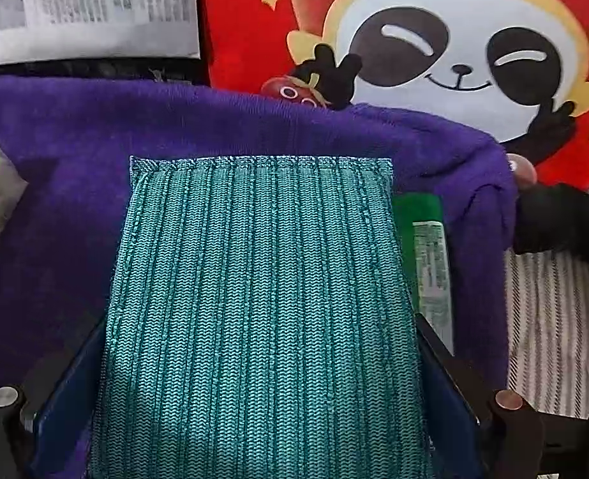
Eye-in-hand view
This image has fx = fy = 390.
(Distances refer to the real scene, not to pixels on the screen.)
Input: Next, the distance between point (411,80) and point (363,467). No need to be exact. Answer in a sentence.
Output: The distance is about 14 centimeters.
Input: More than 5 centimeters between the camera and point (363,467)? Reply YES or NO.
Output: YES
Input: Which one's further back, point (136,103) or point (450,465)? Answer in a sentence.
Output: Point (136,103) lies farther out.
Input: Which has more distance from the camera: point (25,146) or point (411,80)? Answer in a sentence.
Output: Point (25,146) lies farther out.
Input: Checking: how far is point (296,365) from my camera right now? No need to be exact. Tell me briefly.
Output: Roughly 9 centimeters.
